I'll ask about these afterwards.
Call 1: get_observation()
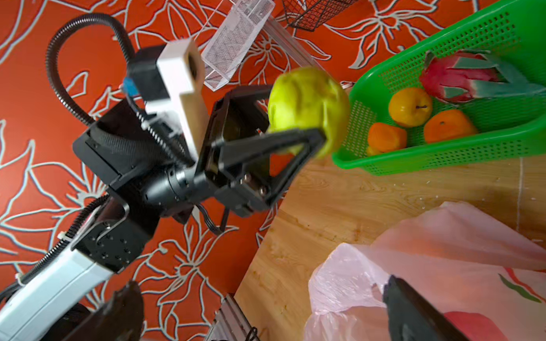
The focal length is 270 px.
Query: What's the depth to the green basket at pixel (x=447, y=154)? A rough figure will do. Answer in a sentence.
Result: The scene depth at the green basket at pixel (x=447, y=154) is 0.42 metres.
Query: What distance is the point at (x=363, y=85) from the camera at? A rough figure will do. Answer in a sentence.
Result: In this image, the depth of the point at (x=363, y=85) is roughly 0.64 metres.
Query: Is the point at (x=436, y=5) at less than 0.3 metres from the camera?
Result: No
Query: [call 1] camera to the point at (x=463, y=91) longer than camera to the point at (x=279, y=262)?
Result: No
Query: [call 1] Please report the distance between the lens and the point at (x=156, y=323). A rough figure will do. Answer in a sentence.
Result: In camera coordinates, the point at (x=156, y=323) has a depth of 0.74 metres.
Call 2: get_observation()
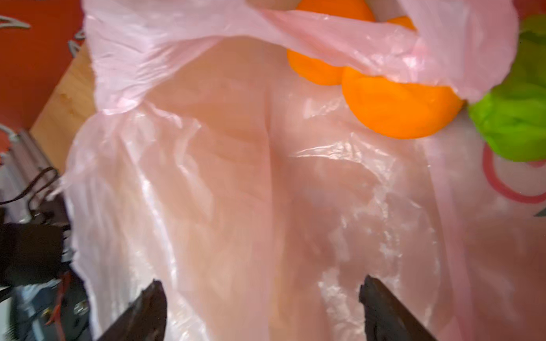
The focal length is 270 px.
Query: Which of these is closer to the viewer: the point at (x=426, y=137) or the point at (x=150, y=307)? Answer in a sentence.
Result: From the camera's viewpoint, the closer of the point at (x=426, y=137) and the point at (x=150, y=307) is the point at (x=150, y=307).
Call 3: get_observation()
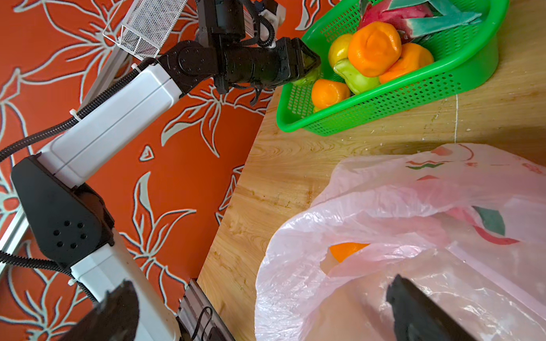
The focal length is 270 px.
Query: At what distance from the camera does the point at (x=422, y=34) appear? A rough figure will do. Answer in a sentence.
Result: The point at (x=422, y=34) has a depth from the camera of 0.38 metres.
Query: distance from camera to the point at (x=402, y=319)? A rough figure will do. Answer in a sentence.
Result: The scene depth at the point at (x=402, y=319) is 0.09 metres.
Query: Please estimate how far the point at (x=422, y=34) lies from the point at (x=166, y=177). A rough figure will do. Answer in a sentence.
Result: The point at (x=422, y=34) and the point at (x=166, y=177) are 0.65 metres apart.
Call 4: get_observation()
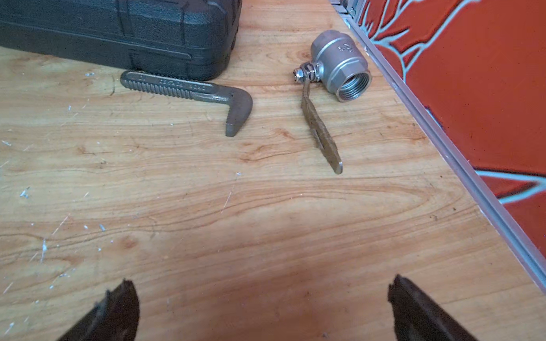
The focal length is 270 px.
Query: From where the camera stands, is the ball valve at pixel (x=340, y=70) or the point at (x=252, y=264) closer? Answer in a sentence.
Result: Measured from the camera, the closer of the ball valve at pixel (x=340, y=70) and the point at (x=252, y=264) is the point at (x=252, y=264).
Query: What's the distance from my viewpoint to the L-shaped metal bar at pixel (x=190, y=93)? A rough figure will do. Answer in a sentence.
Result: The scene depth at the L-shaped metal bar at pixel (x=190, y=93) is 0.23 metres.
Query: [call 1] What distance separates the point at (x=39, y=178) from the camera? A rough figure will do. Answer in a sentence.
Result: The scene depth at the point at (x=39, y=178) is 0.60 metres.
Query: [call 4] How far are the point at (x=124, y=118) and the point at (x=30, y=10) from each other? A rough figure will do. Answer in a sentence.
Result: Taking depth into account, the point at (x=124, y=118) and the point at (x=30, y=10) are 0.11 metres apart.
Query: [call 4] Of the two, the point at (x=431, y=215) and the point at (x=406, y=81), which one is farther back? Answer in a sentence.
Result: Seen from the camera, of the point at (x=431, y=215) and the point at (x=406, y=81) the further one is the point at (x=406, y=81).
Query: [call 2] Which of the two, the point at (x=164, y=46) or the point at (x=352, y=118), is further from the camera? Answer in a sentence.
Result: Checking the point at (x=164, y=46) against the point at (x=352, y=118), the farther from the camera turns out to be the point at (x=352, y=118).
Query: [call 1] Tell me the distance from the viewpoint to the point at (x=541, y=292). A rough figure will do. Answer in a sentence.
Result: The point at (x=541, y=292) appears at a camera distance of 0.24 metres.
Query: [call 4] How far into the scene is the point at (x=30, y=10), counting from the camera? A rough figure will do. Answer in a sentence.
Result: The distance between the camera and the point at (x=30, y=10) comes out to 0.20 metres.
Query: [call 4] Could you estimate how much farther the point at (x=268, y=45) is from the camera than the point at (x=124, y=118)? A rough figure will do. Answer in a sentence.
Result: Relative to the camera, the point at (x=268, y=45) is deeper than the point at (x=124, y=118) by 0.09 metres.
